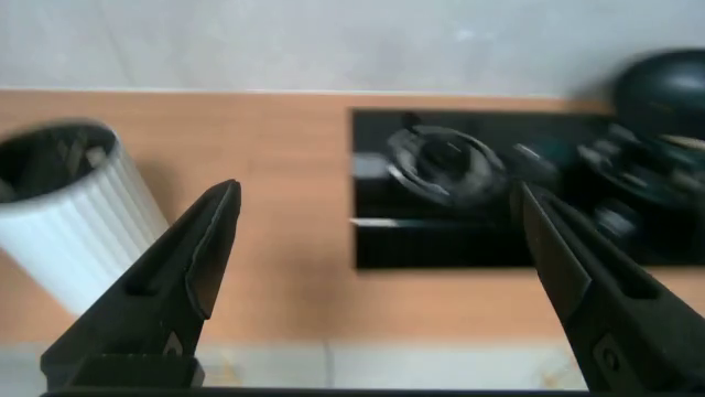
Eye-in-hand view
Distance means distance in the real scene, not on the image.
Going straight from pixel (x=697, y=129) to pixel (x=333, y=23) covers 0.72 meters.
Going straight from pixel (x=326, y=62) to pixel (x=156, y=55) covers 0.38 meters.
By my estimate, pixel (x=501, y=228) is 0.61 meters from the camera.
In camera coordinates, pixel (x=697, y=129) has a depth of 0.64 meters.
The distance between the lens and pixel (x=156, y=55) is 0.80 meters.
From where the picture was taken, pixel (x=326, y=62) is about 0.82 meters away.
